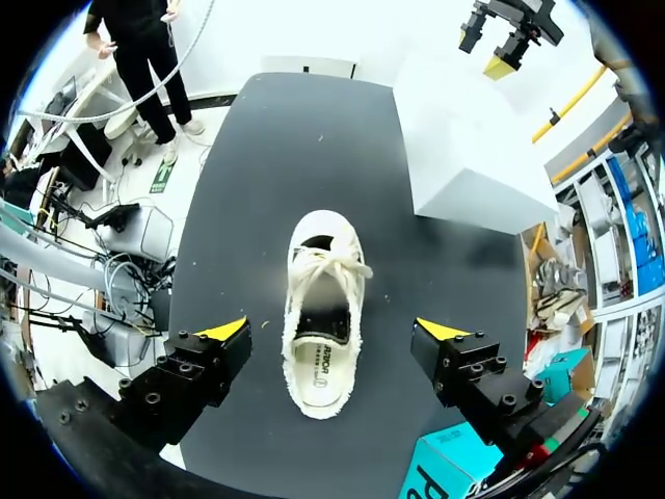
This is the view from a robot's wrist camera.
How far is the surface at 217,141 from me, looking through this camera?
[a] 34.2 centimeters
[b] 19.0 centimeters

a

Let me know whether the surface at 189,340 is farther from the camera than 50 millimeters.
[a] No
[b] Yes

b

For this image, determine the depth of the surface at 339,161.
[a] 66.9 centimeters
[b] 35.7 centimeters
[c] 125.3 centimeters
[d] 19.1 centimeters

b

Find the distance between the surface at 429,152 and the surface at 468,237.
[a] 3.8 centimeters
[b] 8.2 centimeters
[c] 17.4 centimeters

c

